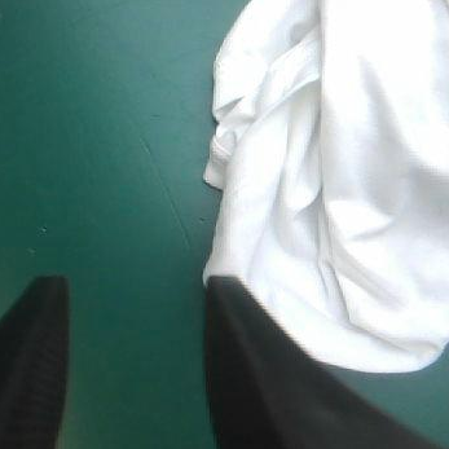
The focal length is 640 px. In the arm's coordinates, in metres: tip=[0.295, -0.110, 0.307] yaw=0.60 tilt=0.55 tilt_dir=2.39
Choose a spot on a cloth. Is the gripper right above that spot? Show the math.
Cloth: at (362, 181)
Going straight down, the gripper lands at: (196, 283)
Gap right in the picture ~ 0.083 m
Gap up in the picture ~ 0.047 m
Picture right, in the arm's axes = (cos(yaw), sin(yaw)) = (cos(0.60), sin(0.60)) = (0.825, 0.565)
Picture up, in the arm's axes = (-sin(yaw), cos(yaw)) = (-0.565, 0.825)
Move = gap right * picture right + gap up * picture up = 0.083 * (0.825, 0.565) + 0.047 * (-0.565, 0.825) = (0.042, 0.086) m
Target = tip + move = (0.295, -0.110) + (0.042, 0.086) = (0.337, -0.024) m
Length of the move = sqrt(0.042**2 + 0.086**2) = 0.096 m
Lined up (within 0.02 m)? 0.096 >= 0.02, so no
